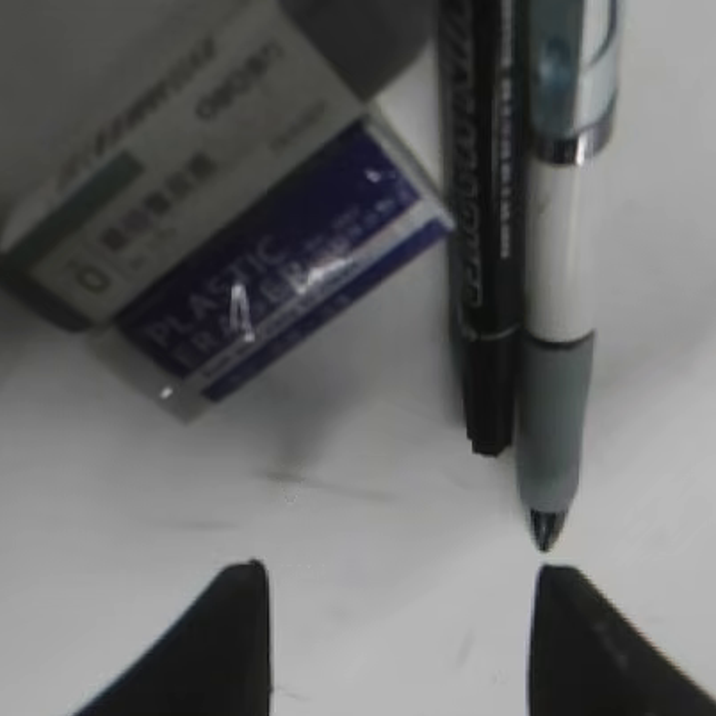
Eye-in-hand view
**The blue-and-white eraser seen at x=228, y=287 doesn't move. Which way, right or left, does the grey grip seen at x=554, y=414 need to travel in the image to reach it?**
left

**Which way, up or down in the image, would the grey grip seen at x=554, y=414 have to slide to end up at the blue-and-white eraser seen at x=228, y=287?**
up

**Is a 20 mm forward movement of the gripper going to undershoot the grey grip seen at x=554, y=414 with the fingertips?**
Yes

